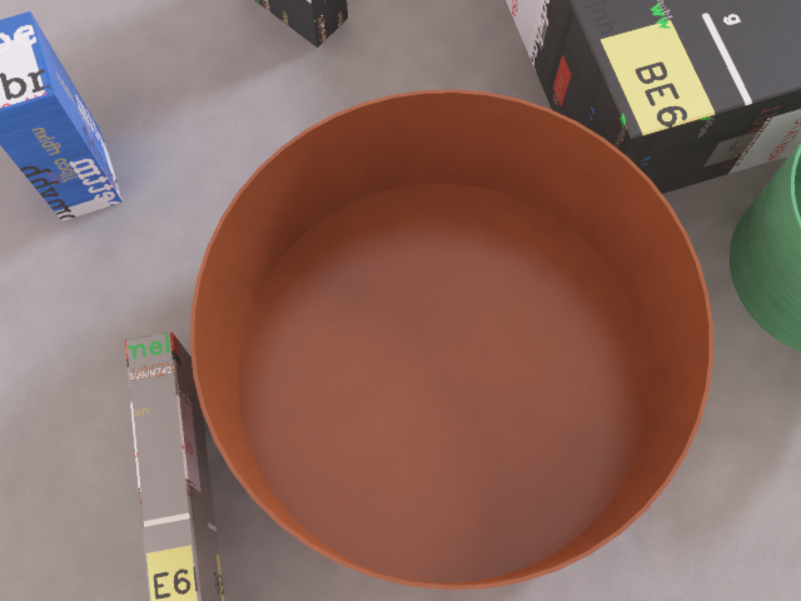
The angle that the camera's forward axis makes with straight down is 19°.
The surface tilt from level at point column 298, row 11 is 90°.
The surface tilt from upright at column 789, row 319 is 0°.
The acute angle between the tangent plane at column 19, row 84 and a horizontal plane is 0°.
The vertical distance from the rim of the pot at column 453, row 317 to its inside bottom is 6.6 centimetres.
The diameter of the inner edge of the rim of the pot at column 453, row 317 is 16.9 centimetres.
